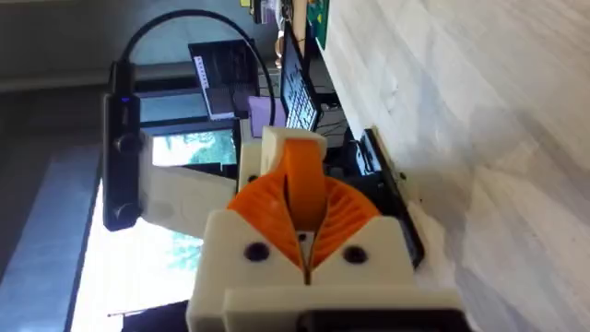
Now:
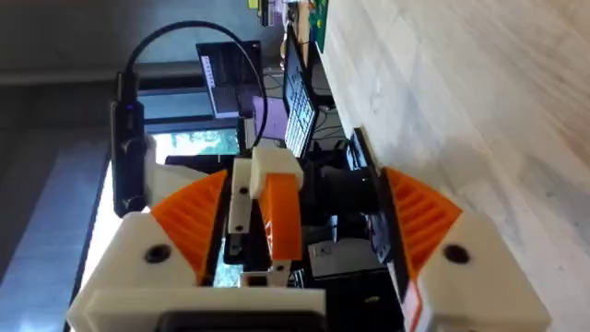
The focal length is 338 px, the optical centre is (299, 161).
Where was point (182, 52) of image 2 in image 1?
[173, 53]
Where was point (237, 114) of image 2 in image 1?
[232, 115]
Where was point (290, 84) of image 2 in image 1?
[289, 83]
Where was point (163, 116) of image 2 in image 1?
[156, 119]
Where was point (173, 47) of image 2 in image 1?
[165, 48]
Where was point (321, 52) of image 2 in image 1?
[322, 48]
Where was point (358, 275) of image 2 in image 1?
hidden
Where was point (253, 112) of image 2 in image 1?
[248, 113]
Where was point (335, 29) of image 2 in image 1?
[339, 22]
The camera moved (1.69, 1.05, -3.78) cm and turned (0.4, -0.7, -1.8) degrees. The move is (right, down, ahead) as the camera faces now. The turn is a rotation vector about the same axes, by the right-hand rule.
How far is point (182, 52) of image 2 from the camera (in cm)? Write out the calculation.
Match in image 1: (173, 53)
Lens distortion: small
With the camera's turn undone = (173, 53) rotated by (-0.4, 0.7, 1.8) degrees = (181, 52)
Disparity in x = 181 - 182 = -1 px, too small to triangulate
Estimated depth: about 266.2 cm
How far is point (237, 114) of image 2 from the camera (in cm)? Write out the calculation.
Match in image 1: (232, 115)
Lens distortion: small
With the camera's turn undone = (232, 115) rotated by (-0.4, 0.7, 1.8) degrees = (238, 115)
Disparity in x = 238 - 237 = 1 px, too small to triangulate
Estimated depth: about 179.7 cm
